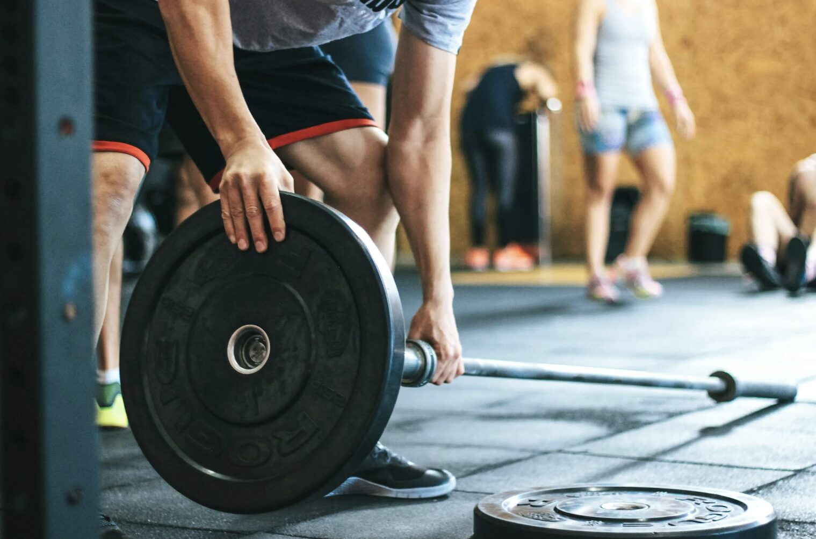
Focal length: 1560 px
Verify: the barbell has smaller depth from the camera than the black sneaker at x=396, y=478. True or false? true
Seen from the camera, which is farther off, the surface at x=83, y=218 or the surface at x=304, y=428? the surface at x=304, y=428
The surface at x=319, y=2 and the surface at x=380, y=365: which one is nearer to the camera? the surface at x=380, y=365
